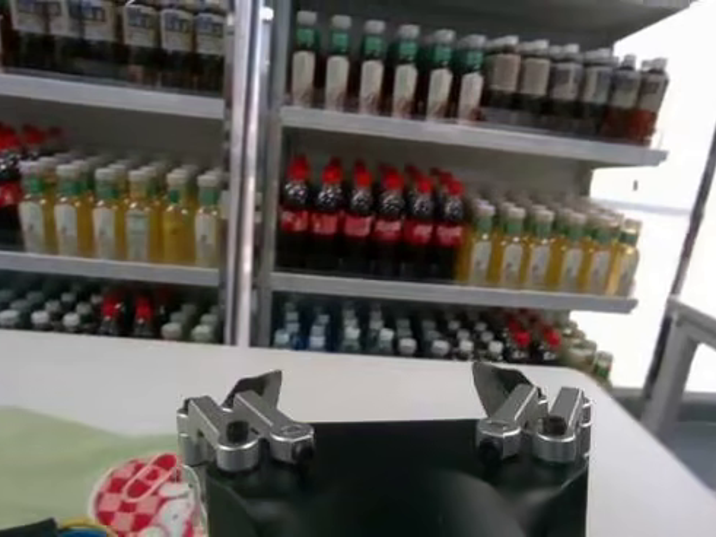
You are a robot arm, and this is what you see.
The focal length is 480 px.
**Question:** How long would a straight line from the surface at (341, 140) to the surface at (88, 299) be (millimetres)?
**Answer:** 792 millimetres

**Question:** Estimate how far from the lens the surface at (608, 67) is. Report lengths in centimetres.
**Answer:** 106 centimetres

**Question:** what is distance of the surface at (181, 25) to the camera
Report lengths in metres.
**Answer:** 0.99 metres

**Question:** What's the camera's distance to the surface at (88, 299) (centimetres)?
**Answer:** 124 centimetres

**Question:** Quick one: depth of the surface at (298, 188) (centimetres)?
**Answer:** 106 centimetres

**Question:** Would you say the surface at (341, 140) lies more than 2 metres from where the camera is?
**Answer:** nope

